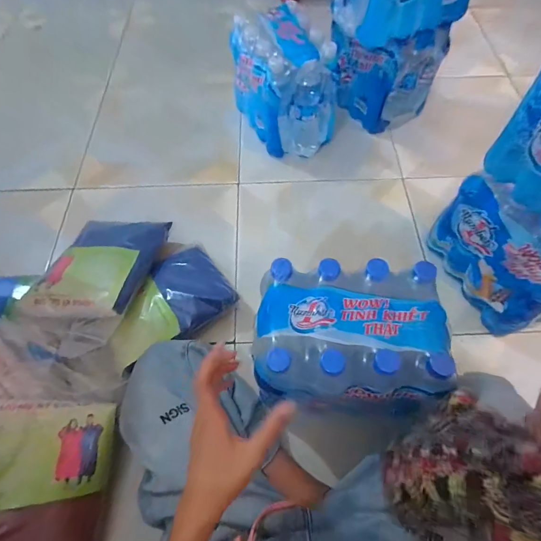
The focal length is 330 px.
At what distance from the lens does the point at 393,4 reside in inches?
25.28

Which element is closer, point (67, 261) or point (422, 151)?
point (67, 261)

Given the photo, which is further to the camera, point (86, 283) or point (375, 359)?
point (86, 283)

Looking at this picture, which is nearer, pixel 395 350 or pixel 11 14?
pixel 395 350

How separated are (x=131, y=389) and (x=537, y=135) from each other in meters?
0.655

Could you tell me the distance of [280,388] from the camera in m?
0.401

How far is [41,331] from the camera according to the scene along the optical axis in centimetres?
54.2

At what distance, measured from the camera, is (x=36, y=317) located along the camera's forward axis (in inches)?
21.77

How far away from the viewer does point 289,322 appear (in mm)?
406

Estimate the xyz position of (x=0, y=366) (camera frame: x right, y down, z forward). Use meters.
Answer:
(-0.394, 0.141, 0.487)

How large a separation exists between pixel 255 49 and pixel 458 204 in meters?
0.526

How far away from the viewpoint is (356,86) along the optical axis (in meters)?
0.860

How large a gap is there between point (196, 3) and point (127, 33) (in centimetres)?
29.0

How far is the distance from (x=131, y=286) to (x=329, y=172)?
0.507 metres

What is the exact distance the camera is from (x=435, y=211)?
2.392ft

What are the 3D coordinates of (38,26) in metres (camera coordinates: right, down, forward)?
(-0.803, -0.841, 1.206)

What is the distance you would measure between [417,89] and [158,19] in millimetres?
994

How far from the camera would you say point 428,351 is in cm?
38.2

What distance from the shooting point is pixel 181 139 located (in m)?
1.011

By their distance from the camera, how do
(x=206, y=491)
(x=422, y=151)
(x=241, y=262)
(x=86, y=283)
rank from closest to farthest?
(x=206, y=491) → (x=86, y=283) → (x=241, y=262) → (x=422, y=151)

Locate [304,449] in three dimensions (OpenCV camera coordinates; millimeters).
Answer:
(54, 285, 512)

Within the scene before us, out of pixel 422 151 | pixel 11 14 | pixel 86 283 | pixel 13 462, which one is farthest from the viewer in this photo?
pixel 11 14

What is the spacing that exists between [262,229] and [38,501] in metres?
0.578
